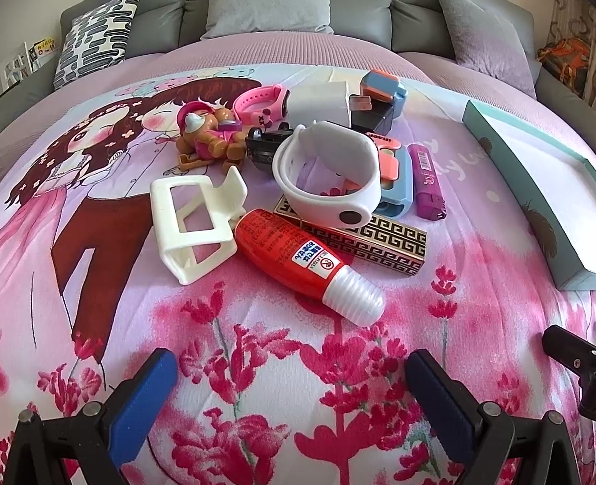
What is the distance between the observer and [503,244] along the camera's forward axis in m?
0.146

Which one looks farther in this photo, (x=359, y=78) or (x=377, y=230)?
(x=359, y=78)

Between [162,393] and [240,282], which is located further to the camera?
[240,282]

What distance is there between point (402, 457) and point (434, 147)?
0.774 ft

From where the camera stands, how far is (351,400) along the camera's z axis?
8.9 centimetres

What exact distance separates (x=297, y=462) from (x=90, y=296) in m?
0.129

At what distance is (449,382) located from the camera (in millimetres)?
72

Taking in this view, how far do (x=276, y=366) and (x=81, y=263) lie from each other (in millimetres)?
131

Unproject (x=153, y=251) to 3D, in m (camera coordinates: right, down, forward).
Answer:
(-0.078, 0.003, 0.133)

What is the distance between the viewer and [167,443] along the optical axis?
0.073 meters

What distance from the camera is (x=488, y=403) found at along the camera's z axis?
5.8 cm

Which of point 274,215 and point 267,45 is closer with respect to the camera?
point 274,215

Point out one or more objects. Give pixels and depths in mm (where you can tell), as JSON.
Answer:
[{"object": "teal tray", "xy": [524, 191]}, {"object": "gold patterned box", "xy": [379, 240], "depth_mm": 127}, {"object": "purple lighter", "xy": [425, 180], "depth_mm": 167}, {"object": "grey sofa", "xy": [359, 15]}, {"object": "white ribbed cap", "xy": [355, 297], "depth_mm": 106}, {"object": "white watch band", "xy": [326, 175]}]

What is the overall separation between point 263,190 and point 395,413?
0.451 feet

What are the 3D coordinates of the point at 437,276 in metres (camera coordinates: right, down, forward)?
(0.074, 0.016, 0.129)

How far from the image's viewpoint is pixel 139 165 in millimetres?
186

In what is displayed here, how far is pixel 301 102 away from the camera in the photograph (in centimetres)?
16.9

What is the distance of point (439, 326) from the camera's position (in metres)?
0.110
